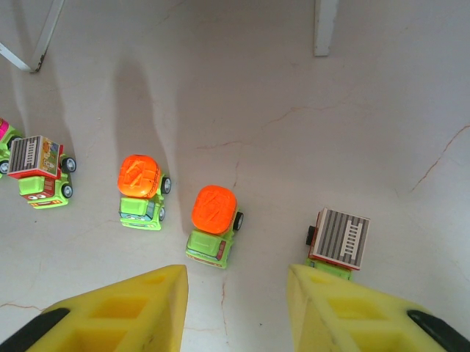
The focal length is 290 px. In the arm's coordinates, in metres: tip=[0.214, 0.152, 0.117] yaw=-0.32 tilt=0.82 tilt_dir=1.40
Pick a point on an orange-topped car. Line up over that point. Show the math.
Orange-topped car: at (217, 218)
Where the gripper would land: (261, 278)
Offset right in the image ≈ -0.023 m
Offset up in the image ≈ 0.035 m
Image right, in the arm's axes = (cos(yaw), sin(yaw)) = (cos(-0.32), sin(-0.32)) = (0.949, -0.315)
Image up, in the arm's axes = (-sin(yaw), cos(yaw)) = (0.315, 0.949)
Move = offset right · image right + offset up · image up = -0.023 · (0.949, -0.315) + 0.035 · (0.315, 0.949) = (-0.011, 0.040) m
Goal = tip + move = (0.214, 0.152) + (-0.011, 0.040) = (0.203, 0.192) m
Distance to move = √((-0.011)² + 0.040²) = 0.041 m
Lined up already (within 0.02 m)? 0.041 ≥ 0.02, so no
